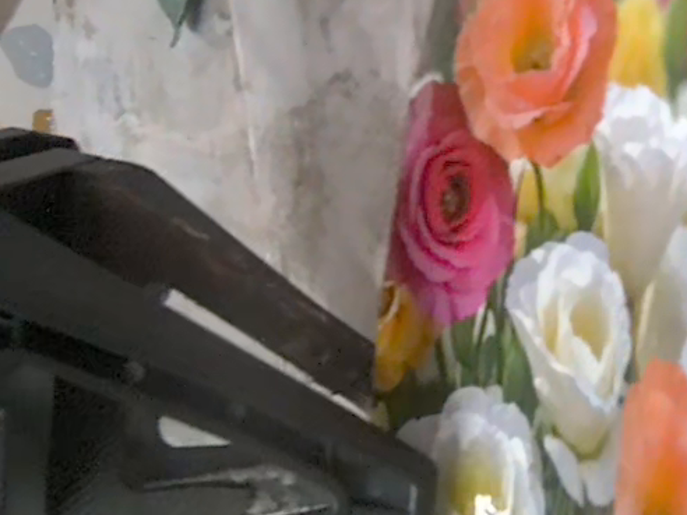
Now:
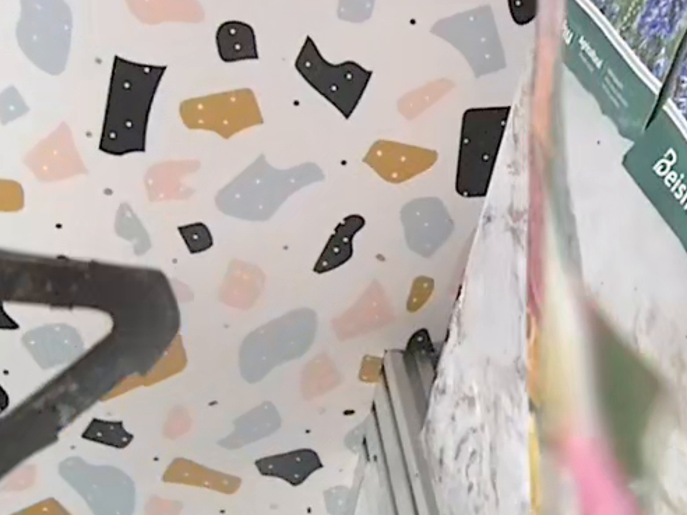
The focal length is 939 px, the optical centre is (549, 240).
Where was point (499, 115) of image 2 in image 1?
out of view
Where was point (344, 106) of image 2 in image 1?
out of view
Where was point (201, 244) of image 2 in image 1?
out of view
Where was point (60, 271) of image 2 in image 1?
moved
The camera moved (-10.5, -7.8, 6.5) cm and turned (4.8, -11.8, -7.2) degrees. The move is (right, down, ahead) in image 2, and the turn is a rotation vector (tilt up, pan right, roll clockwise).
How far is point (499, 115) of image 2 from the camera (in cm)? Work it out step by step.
Match in image 1: out of view, so can't triangulate
Estimated depth ≈ 54.9 cm
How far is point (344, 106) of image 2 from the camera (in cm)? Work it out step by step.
Match in image 1: out of view, so can't triangulate
Estimated depth ≈ 52.0 cm
